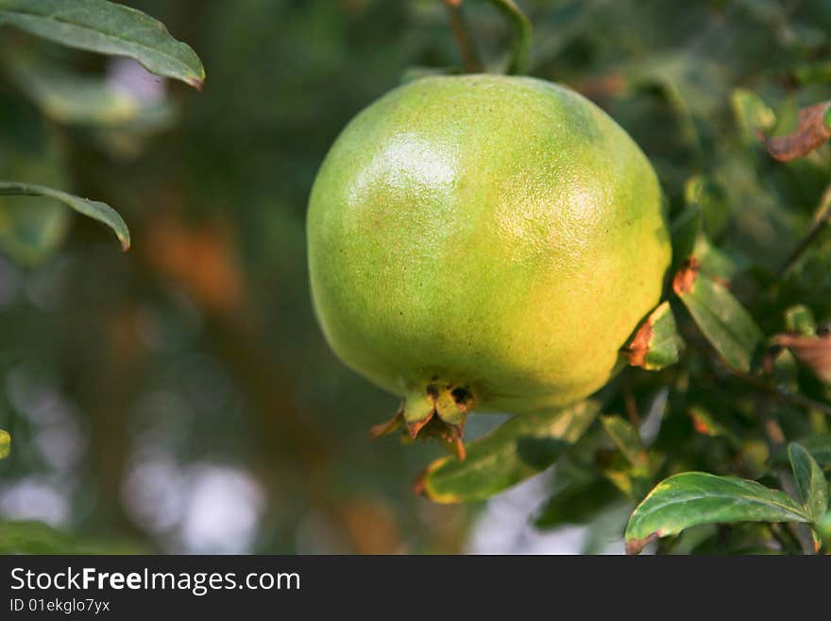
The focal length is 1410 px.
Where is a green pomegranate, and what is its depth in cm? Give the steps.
Pixel: (483, 245)
Opposite edges: (313, 282), (662, 208)
Size in pixels = sqrt((662 - 313)^2 + (282 - 208)^2) = 357 px
True size ≈ 7.8 cm
Distance from the camera = focal length * true size / size in pixels = 1410 * 7.8 / 357 = 30.8 cm
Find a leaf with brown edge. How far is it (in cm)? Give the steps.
Pixel: (706, 506)
Opposite edges: (631, 515), (791, 498)
Size in pixels = sqrt((791 - 631)^2 + (515 - 498)^2) = 161 px
True size ≈ 3.3 cm
Distance from the camera = focal length * true size / size in pixels = 1410 * 3.3 / 161 = 28.9 cm
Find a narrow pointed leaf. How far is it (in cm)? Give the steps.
Pixel: (508, 454)
Opposite edges: (425, 493), (599, 408)
Size in pixels = sqrt((599 - 425)^2 + (493 - 408)^2) = 194 px
True size ≈ 4.9 cm
Distance from the camera = focal length * true size / size in pixels = 1410 * 4.9 / 194 = 35.6 cm
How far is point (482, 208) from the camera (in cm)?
30.0
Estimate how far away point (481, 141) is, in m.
0.306
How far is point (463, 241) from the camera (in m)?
0.298
